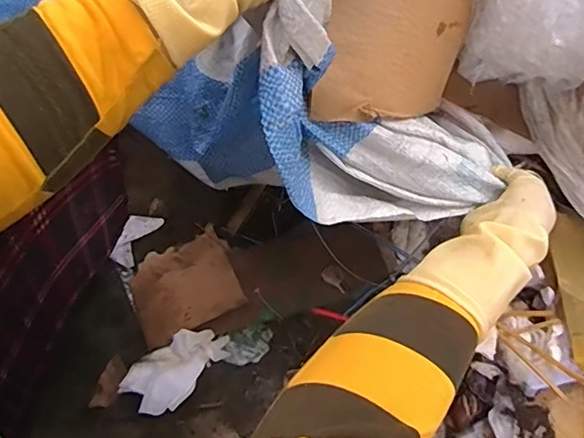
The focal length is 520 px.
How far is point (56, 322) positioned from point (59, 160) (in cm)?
17.1

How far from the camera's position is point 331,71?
450mm

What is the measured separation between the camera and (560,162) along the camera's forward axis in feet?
2.02

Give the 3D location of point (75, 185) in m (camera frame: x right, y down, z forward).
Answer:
(-0.157, -0.024, 0.375)

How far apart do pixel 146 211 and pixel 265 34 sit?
46.5 centimetres

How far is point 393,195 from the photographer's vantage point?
20.47 inches

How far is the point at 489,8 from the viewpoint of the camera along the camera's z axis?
1.691 feet

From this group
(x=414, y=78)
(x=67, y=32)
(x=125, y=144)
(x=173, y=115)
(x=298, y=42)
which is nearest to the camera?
(x=67, y=32)

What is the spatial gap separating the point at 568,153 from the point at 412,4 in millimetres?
285

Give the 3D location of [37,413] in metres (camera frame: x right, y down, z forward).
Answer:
(-0.326, 0.250, 0.663)

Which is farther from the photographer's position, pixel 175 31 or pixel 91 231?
pixel 91 231

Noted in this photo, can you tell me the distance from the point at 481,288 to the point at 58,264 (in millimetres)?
329

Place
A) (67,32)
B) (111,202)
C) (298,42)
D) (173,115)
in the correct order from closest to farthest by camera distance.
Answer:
(67,32) < (298,42) < (111,202) < (173,115)

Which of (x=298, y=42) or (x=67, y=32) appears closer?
(x=67, y=32)

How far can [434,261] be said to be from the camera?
458 millimetres

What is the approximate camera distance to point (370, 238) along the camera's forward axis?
75.3cm

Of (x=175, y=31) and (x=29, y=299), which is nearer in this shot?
(x=175, y=31)

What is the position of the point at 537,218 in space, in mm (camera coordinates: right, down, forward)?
(212, 0, 459)

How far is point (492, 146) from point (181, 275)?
17.20 inches

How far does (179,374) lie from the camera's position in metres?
0.68

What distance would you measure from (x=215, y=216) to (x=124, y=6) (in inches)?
18.85

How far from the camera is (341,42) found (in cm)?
44.9

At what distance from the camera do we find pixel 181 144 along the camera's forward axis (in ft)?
2.08
